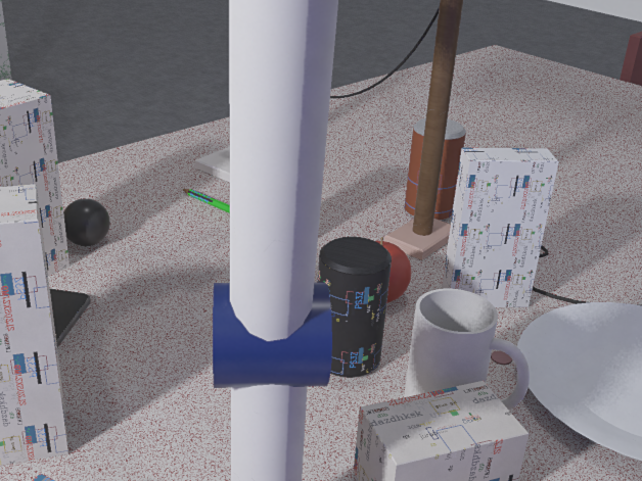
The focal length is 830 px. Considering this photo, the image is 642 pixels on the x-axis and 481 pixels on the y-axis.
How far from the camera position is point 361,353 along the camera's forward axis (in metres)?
0.775

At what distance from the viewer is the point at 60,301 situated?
86.2 centimetres

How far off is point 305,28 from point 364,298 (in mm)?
418

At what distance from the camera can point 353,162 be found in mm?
1238

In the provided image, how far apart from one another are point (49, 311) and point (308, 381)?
232 millimetres

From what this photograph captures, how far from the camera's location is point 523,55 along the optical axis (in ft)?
5.840

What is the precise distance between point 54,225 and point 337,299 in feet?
1.152

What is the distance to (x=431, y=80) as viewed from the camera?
3.051 feet

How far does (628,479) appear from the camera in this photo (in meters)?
0.695

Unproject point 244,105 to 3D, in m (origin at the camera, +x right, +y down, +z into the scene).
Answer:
(-0.035, -0.062, 0.383)

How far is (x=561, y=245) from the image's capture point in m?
1.045

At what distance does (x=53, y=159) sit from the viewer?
0.871 meters

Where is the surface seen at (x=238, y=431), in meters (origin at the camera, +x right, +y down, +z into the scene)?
(-0.052, 0.121, 0.522)

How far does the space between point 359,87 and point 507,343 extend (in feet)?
3.056

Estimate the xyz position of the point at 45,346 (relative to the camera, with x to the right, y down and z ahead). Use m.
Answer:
(-0.210, 0.081, 0.625)

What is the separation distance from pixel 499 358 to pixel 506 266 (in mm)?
110

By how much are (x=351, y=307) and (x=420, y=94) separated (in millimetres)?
859

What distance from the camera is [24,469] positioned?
2.180 ft
